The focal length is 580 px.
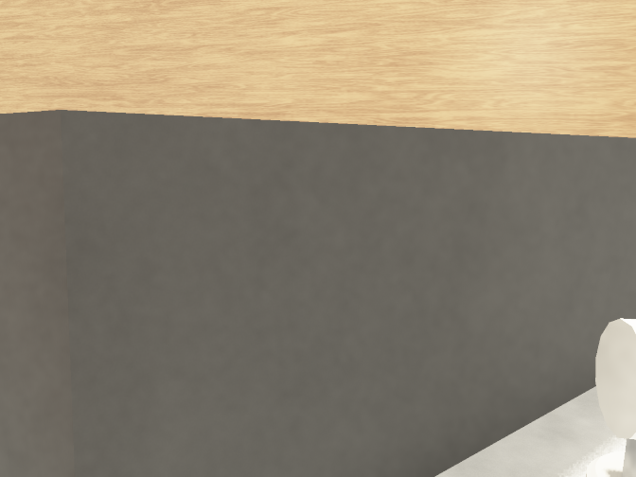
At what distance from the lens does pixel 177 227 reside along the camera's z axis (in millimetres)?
226

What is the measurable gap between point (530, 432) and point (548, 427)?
0.020 meters

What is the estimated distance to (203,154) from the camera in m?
0.229

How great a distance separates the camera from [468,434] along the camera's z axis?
0.401 meters

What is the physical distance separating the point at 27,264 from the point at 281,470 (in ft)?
0.506

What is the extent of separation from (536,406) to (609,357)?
0.502 ft

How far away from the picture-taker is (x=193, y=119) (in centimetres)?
22.4

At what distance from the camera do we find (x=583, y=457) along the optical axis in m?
0.415

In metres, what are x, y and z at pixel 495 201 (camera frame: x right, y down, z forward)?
(0.113, -0.024, 0.380)

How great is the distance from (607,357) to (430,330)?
3.72 inches

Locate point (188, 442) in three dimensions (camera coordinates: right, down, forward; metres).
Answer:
(-0.055, 0.087, 0.245)

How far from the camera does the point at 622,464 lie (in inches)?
13.47

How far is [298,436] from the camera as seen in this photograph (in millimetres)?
290

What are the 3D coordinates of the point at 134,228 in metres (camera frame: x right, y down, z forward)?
(-0.069, -0.004, 0.213)

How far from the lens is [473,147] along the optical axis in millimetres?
355

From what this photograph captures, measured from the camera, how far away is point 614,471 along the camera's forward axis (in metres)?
0.334
